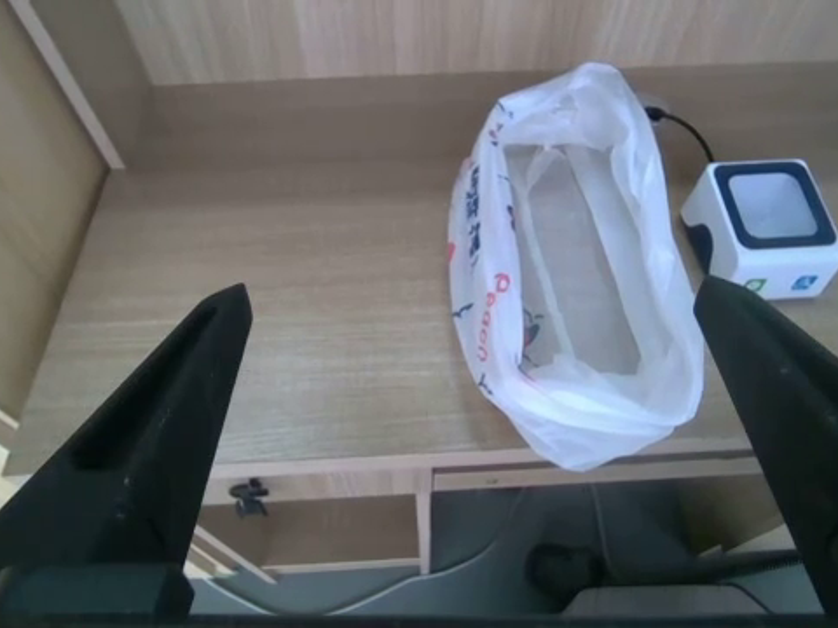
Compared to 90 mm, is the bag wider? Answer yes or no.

yes

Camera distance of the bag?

around 492 mm

